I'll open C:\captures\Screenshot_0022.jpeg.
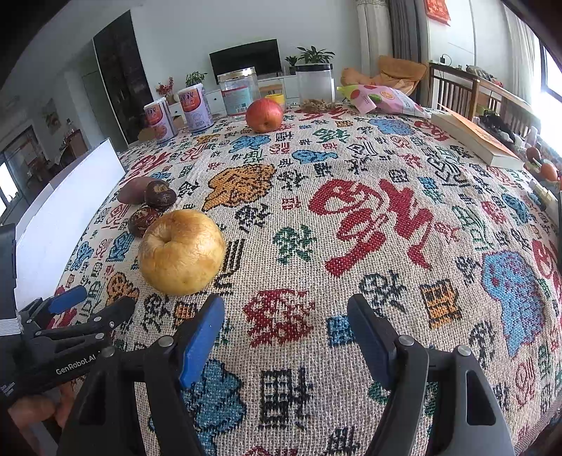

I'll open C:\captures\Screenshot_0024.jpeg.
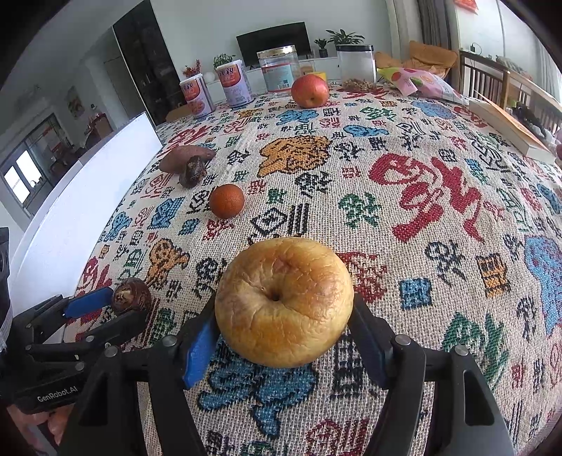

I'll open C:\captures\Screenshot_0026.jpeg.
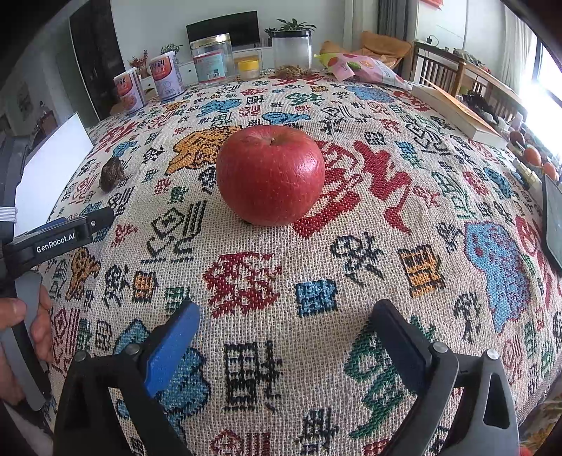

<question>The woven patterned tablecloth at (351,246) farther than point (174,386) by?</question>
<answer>46 mm</answer>
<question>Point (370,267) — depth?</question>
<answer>126 mm</answer>
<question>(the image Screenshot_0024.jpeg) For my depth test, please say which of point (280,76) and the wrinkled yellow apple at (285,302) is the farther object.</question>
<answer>point (280,76)</answer>
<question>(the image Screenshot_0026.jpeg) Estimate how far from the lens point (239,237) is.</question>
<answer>143 mm</answer>
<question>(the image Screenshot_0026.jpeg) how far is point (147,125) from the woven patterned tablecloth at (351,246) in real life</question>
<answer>392 mm</answer>
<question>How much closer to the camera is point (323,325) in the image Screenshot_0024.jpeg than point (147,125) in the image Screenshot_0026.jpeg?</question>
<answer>208 mm</answer>
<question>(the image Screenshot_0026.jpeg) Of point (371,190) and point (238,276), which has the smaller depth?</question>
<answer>point (238,276)</answer>
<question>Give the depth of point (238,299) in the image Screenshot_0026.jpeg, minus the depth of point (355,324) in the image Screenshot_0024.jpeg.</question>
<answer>26 mm</answer>
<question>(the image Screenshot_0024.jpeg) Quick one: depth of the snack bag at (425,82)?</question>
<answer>292 mm</answer>
